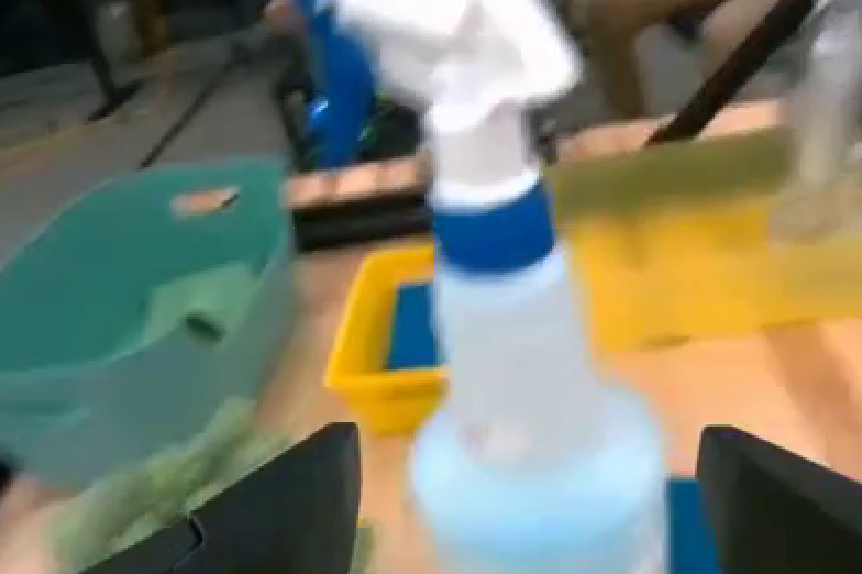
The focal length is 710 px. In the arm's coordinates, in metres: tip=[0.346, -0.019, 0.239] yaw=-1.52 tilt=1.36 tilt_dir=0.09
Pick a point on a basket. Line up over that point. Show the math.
Basket: at (84, 388)
Spot straight below the gripper: below the picture
Gap right in the picture ≈ -0.252 m
Gap up in the picture ≈ 0.233 m
Picture right, in the arm's axes = (cos(yaw), sin(yaw)) = (cos(-1.52), sin(-1.52)) = (0.051, -0.999)
Picture up, in the arm's axes = (-sin(yaw), cos(yaw)) = (0.999, 0.051)
Move = gap right × picture right + gap up × picture up = -0.252 × (0.051, -0.999) + 0.233 × (0.999, 0.051) = (0.220, 0.264) m
Goal = tip + move = (0.346, -0.019) + (0.220, 0.264) = (0.566, 0.245) m
Distance to move = √(0.220² + 0.264²) = 0.344 m
Lined up already (within 0.02 m)? 0.344 ≥ 0.02, so no
